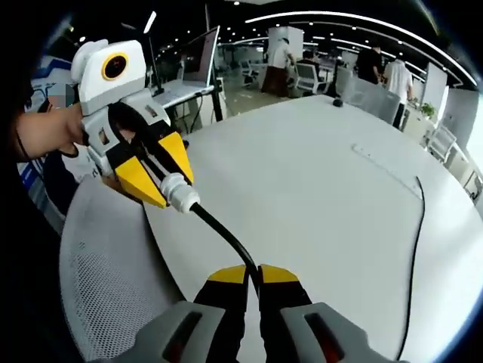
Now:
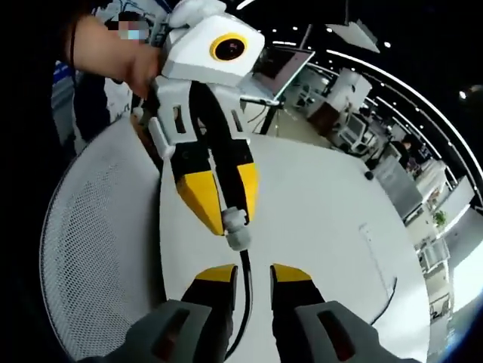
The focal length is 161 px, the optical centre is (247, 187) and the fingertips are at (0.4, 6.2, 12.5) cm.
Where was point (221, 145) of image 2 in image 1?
[145, 135]
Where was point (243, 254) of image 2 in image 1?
[196, 209]
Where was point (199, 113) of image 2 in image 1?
[123, 125]
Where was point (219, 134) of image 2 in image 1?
[141, 129]
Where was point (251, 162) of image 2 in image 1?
[172, 133]
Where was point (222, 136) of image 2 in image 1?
[143, 128]
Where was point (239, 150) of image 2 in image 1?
[159, 130]
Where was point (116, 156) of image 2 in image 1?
[92, 207]
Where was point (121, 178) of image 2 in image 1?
[106, 224]
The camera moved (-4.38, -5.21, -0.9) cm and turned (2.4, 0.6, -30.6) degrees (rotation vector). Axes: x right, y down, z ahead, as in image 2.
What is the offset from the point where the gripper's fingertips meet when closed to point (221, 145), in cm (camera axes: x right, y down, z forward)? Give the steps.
Match in image 1: (145, 135)
Lens distortion: too large to triangulate
Estimated depth ≈ 13.4 cm
Right of the camera = (x - centre x) * depth / focal length = (221 - 247) * 13.4 / 161 = -2.2 cm
Down from the camera = (y - centre y) * depth / focal length = (145 - 187) * 13.4 / 161 = -3.5 cm
Offset = (right, down, depth) - fingertips = (-2.2, -3.5, 13.4) - (0.4, 6.2, 12.5) = (-2.6, -9.7, 0.9) cm
If I closed now, would that point be between the fingertips? no
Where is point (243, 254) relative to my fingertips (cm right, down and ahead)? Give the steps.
Match in image 1: (196, 209)
Lens distortion: small
Corrected for the turn = (196, 209) rotated by (-2.4, -0.6, 30.6) degrees = (188, 186)
Parallax in y = 186 - 254 = -68 px
Pixels from centre = 186 - 187 = -1 px
Depth = (focal length * move down - pixels from centre * move ahead) / parallax = (161 * (-5.21) - (-1) * (-0.9)) / (-68) = (-838.81 - 0.9) / (-68) = -839.71 / (-68) = 12.3 cm
Right of the camera ≈ -0.3 cm
Down from the camera ≈ 5.4 cm
Offset = (right, down, depth) - fingertips = (-0.3, 5.4, 12.3) - (0.4, 6.2, 12.5) = (-0.7, -0.8, -0.2) cm
If I closed now, would that point be between the fingertips? yes
